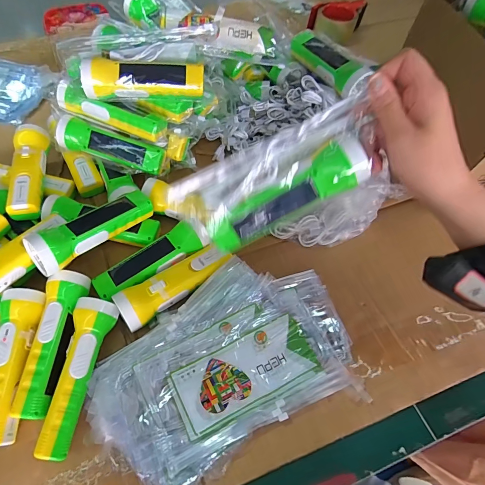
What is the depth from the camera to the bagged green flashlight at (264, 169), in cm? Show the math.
Edges: (168, 211), (367, 114)
Actual size across the view: about 22.5 cm
Size in the image = sqrt((367 - 168)^2 + (211 - 114)^2) = 221 px
Focal length: about 320 px
Distance = focal length * actual size / size in the image = 320 * 22.5 / 221 = 32.6 cm
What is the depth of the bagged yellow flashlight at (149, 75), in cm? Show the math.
Edges: (79, 77), (204, 77)
Actual size across the view: about 17.6 cm
Size in the image = 204 - 79 = 125 px
Distance = focal length * actual size / size in the image = 320 * 17.6 / 125 = 45.1 cm
